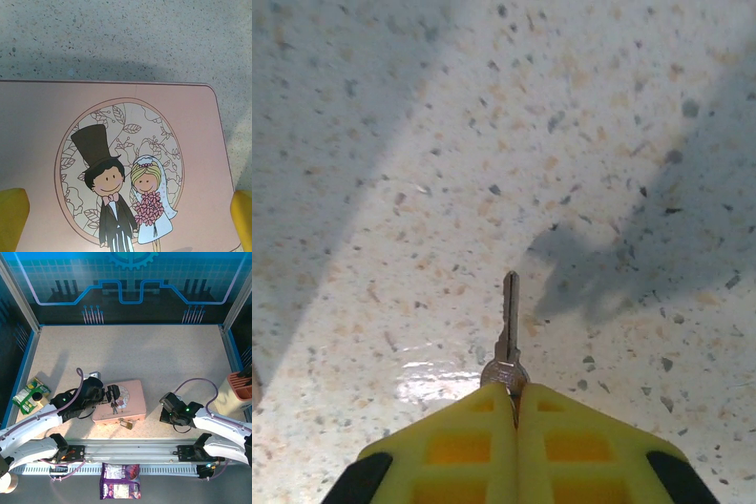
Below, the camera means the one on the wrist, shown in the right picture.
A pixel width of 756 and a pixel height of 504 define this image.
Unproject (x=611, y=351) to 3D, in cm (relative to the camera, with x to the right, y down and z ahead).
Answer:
(2.6, 2.4, 9.9)

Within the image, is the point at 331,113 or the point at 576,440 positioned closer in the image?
the point at 576,440

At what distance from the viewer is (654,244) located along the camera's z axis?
0.302 ft

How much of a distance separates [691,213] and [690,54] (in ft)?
0.108

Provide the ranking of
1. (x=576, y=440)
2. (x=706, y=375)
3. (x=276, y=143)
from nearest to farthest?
(x=576, y=440), (x=706, y=375), (x=276, y=143)

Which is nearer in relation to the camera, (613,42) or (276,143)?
(613,42)

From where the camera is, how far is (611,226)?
94 mm

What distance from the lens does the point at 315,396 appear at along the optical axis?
0.127 meters

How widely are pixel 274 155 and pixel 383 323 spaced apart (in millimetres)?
57

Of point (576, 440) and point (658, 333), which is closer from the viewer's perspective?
point (576, 440)

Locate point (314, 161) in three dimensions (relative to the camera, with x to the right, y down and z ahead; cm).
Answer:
(-5.2, -2.5, 11.3)

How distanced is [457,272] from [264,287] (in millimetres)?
64

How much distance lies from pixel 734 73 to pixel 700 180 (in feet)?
0.073

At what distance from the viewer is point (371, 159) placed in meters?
0.108

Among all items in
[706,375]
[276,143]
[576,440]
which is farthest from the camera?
[276,143]

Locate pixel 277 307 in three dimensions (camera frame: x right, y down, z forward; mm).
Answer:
(-69, 17, 125)

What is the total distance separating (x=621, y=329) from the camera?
9.7cm

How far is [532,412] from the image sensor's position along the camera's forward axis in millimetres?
77

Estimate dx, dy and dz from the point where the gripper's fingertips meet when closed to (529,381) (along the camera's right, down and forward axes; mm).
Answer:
(3, -5, 5)

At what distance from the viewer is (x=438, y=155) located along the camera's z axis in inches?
4.05

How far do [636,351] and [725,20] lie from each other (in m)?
0.073

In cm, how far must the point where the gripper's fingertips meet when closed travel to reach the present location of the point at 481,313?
2.6

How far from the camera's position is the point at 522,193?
9.9 centimetres

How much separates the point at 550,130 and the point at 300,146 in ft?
0.228

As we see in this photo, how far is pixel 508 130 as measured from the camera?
9.7cm

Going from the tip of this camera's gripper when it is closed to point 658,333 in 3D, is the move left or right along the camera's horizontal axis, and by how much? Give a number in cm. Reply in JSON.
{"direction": "right", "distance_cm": 3.3}

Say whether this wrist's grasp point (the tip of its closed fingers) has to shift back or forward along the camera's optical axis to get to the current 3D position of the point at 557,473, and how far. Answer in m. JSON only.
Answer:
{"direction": "back", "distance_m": 0.034}
